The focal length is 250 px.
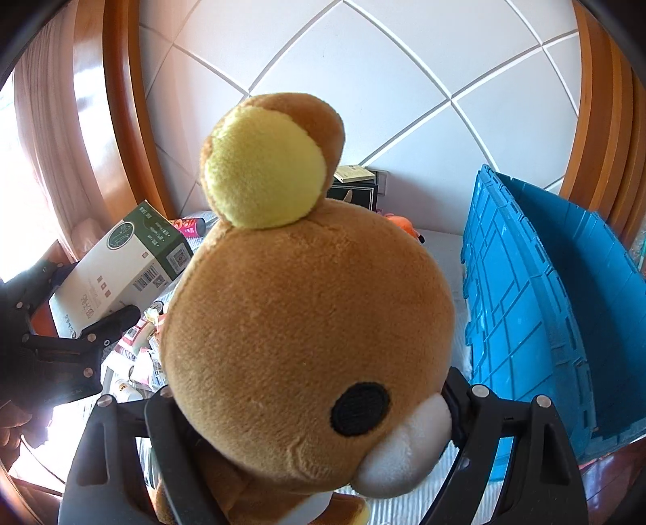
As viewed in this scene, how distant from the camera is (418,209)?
0.765m

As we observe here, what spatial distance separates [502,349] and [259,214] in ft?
0.999

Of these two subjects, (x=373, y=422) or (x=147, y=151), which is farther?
(x=147, y=151)

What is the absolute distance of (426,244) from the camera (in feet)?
2.371

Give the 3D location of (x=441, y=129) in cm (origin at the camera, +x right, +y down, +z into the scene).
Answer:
(34.3, -41.9, 57.2)

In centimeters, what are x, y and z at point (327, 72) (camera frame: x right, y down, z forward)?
(1.5, -57.7, 54.2)

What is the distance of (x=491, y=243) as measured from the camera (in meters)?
0.335

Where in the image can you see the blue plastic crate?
[537, 315]

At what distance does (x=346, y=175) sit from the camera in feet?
2.118

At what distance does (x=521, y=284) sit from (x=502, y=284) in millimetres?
57

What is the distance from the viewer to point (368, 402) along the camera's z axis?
61 mm

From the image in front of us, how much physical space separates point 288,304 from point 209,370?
0.089 feet

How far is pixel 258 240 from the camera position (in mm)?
62

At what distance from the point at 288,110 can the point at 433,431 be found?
0.101 metres

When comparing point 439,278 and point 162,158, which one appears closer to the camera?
point 439,278

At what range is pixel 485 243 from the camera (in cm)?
36.9

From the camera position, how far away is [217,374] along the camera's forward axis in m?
0.055

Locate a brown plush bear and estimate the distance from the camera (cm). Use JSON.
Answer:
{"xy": [307, 323], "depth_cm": 5.8}

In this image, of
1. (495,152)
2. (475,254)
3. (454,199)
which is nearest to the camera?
(475,254)
